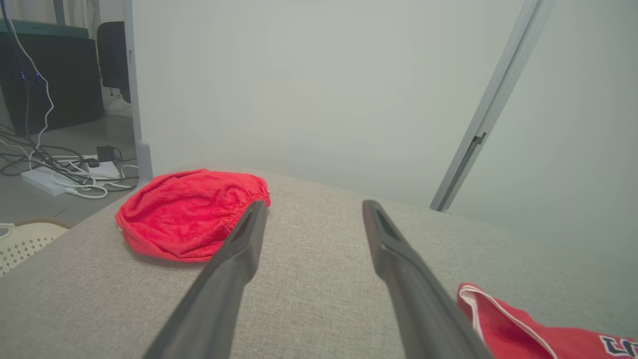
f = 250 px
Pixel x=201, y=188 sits 28.7 centimetres from the camera.
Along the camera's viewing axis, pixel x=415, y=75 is 65.2 centimetres out.
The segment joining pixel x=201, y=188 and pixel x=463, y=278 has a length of 33.4 centimetres.
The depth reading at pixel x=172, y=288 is 22.4 centimetres.
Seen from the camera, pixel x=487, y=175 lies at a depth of 75.6 centimetres.
